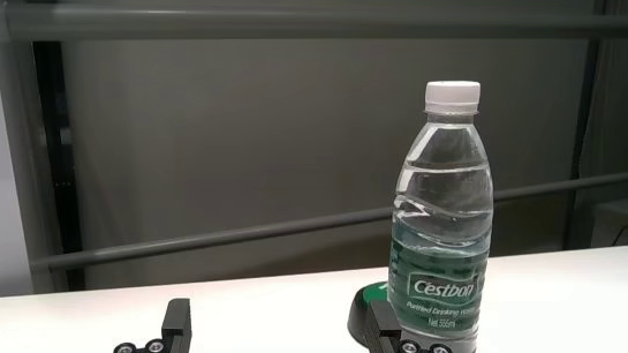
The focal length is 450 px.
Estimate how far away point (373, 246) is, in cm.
110.1
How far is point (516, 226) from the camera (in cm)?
127.9
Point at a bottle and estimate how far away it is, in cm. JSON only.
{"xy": [441, 218], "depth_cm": 26.5}
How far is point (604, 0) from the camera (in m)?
1.131
